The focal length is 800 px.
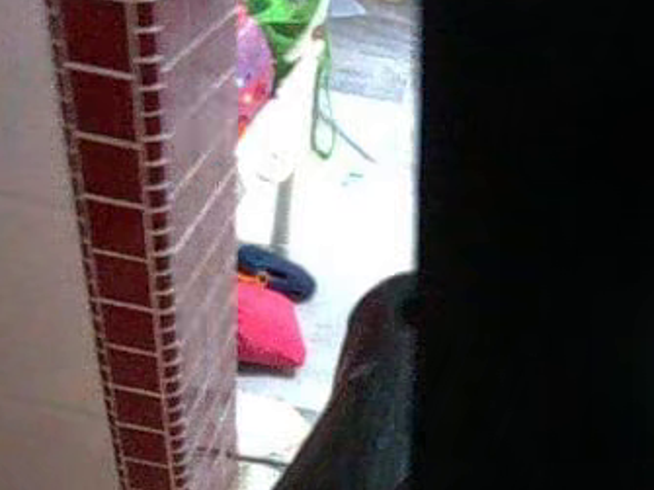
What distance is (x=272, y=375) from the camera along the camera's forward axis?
1.160 metres

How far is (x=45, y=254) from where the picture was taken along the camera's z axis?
24.84 inches

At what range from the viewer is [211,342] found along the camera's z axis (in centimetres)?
78.2

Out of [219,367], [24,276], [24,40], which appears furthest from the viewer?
[219,367]

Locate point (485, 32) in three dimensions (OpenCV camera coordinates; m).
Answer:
(0.010, -0.013, 0.051)

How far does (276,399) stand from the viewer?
3.682 ft

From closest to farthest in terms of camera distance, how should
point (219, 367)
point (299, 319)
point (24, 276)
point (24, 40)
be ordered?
point (24, 40), point (24, 276), point (219, 367), point (299, 319)

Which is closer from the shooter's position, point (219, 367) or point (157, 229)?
point (157, 229)

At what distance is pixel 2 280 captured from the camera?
0.665 metres

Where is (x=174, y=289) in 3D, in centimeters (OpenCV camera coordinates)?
(-11.5, 3.5, 63.6)

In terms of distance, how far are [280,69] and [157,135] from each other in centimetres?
54.9

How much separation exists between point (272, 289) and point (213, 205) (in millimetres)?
573

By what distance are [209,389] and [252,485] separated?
256mm

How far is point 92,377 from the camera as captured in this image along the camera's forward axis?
709mm

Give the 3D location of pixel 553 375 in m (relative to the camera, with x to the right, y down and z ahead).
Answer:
(0.015, 0.009, 0.052)

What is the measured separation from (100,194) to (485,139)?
0.556 m

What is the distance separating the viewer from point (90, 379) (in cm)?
71.2

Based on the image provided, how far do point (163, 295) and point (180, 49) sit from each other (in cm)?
18.7

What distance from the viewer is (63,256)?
0.628m

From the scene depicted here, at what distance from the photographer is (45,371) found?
2.371 ft

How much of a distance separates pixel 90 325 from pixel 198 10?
26.3cm

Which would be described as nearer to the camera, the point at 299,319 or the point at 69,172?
the point at 69,172
